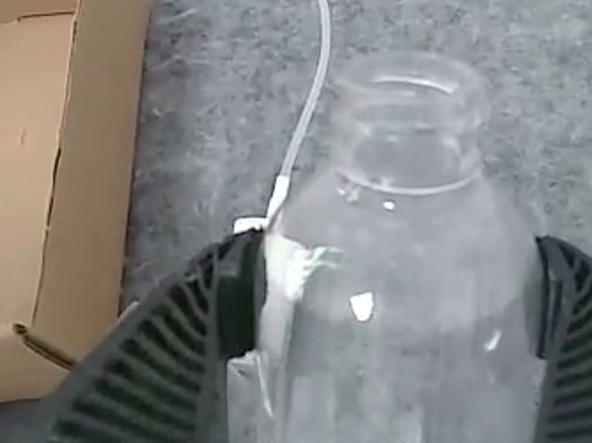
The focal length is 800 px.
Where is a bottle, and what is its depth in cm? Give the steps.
Location: (401, 314)
Endpoints: (264, 303), (537, 303)
Size in pixels = 537 − 264 = 273 px
Real size ≈ 4.4 cm
Distance from the camera = focal length × real size ÷ size in pixels = 800 × 4.4 ÷ 273 = 12.9 cm
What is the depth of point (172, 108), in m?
0.288
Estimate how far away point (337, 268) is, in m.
0.130
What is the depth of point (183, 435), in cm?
9.2
